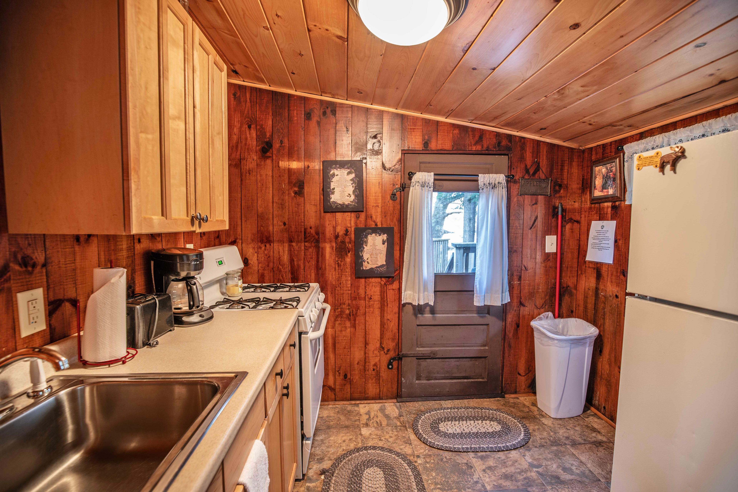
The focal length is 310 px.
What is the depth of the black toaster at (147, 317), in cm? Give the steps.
Endpoints: (150, 294), (151, 346)
Physical span ≈ 20.0 cm
Span in pixels = √((151 − 150)² + (346 − 294)²) = 52 px
Distance = focal length × physical span ÷ span in pixels = 310 × 20.0 ÷ 52 = 119.2 cm
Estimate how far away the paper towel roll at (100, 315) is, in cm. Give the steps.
Endpoints: (103, 268), (103, 361)
Physical span ≈ 29.4 cm
Span in pixels = 361 − 268 = 93 px
Distance = focal length × physical span ÷ span in pixels = 310 × 29.4 ÷ 93 = 98.0 cm
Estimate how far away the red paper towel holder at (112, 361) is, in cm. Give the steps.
Endpoints: (76, 303), (136, 354)
Physical span ≈ 26.0 cm
Span in pixels = √((136 − 76)² + (354 − 303)²) = 79 px
Distance = focal length × physical span ÷ span in pixels = 310 × 26.0 ÷ 79 = 102.0 cm
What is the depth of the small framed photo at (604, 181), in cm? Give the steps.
Endpoints: (607, 157), (607, 201)
Physical span ≈ 32.3 cm
Span in pixels = 201 − 157 = 44 px
Distance = focal length × physical span ÷ span in pixels = 310 × 32.3 ÷ 44 = 227.6 cm
